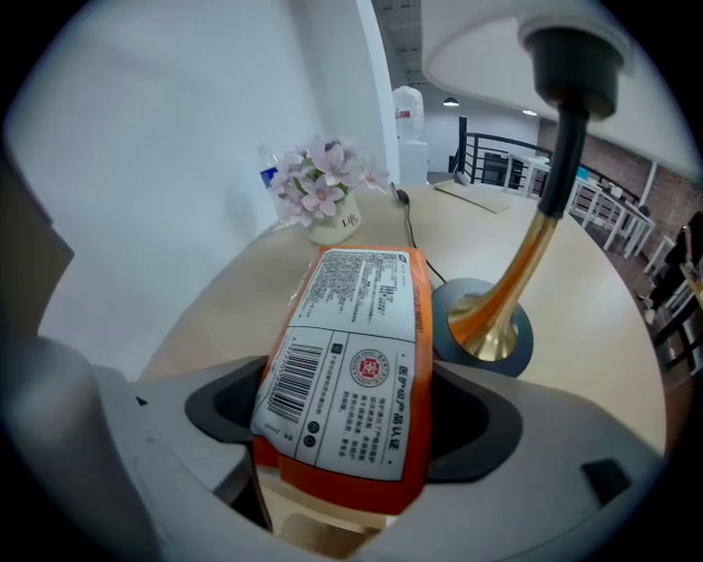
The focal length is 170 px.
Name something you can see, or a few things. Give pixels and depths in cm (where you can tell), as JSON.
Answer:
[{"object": "tissue pack", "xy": [352, 374], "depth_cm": 7.1}, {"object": "brass stem", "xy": [516, 287]}]

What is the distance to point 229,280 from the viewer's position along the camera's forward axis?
316mm

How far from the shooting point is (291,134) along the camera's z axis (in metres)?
0.454

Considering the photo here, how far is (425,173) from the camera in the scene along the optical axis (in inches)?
47.64

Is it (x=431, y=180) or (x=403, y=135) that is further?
(x=431, y=180)

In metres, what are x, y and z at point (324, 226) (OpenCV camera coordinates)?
(-0.050, -0.099, 0.297)

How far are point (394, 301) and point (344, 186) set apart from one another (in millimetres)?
199

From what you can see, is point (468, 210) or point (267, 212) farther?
point (267, 212)

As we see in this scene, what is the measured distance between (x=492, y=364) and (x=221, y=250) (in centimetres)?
52.9

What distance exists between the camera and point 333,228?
0.996 feet

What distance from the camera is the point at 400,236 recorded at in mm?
311

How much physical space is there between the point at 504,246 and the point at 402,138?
1400 mm

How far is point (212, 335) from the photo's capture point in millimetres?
220

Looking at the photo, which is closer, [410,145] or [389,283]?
[389,283]

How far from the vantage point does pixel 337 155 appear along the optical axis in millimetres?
200

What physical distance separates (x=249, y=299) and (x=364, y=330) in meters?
0.258

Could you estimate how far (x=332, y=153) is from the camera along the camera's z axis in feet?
0.650

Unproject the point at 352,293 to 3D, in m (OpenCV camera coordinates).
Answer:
(0.000, 0.008, 0.102)
